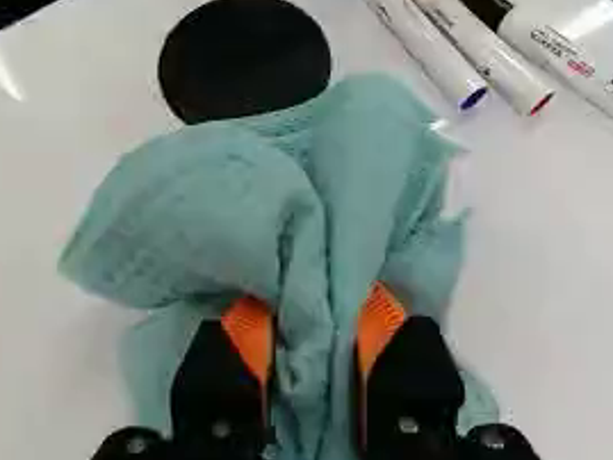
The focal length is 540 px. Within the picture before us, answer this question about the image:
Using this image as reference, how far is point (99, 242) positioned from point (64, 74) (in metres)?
0.19

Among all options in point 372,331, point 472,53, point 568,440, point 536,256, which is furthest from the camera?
point 472,53

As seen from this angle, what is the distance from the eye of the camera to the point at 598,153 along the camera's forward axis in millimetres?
265

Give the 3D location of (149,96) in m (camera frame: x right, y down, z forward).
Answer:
(-0.081, -0.069, 0.281)

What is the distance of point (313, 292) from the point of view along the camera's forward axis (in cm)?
12.5

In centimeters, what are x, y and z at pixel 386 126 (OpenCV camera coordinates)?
(2.1, -2.7, 13.9)

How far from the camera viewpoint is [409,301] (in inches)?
5.80

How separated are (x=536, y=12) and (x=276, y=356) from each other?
0.847 feet

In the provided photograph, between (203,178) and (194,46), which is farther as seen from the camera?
(194,46)

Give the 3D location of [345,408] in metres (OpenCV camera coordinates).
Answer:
(0.009, 0.040, 0.122)

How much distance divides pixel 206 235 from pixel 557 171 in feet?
0.66

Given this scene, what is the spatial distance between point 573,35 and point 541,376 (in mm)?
181

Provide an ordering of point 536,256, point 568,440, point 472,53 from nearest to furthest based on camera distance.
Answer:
point 568,440
point 536,256
point 472,53

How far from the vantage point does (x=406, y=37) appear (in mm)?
278

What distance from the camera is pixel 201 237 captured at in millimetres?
129

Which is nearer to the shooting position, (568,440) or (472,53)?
(568,440)

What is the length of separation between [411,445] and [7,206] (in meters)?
0.23

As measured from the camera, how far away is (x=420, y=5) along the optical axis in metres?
0.28

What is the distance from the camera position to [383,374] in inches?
4.55

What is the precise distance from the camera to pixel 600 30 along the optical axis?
11.28 inches

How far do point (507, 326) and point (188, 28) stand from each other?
0.728 feet

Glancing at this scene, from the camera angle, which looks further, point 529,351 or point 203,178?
point 529,351

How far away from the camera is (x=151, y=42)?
0.29 metres
